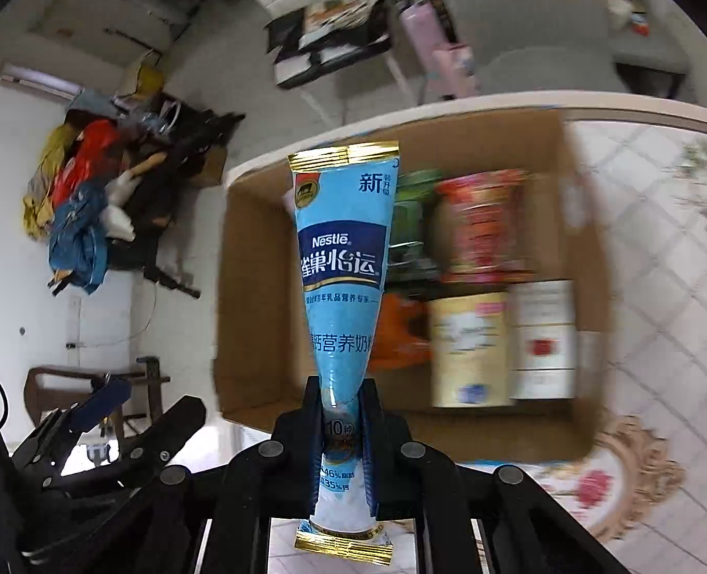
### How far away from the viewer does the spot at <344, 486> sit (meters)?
0.098 meters, roughly.

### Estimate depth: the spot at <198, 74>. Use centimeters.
Maybe 210.8 centimeters.

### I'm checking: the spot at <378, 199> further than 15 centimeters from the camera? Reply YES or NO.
NO

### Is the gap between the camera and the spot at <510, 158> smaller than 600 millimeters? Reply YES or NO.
YES

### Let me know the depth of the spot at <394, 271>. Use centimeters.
It's roughly 30.4 centimeters from the lens.

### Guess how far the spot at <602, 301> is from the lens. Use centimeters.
That's 17.0 centimeters.

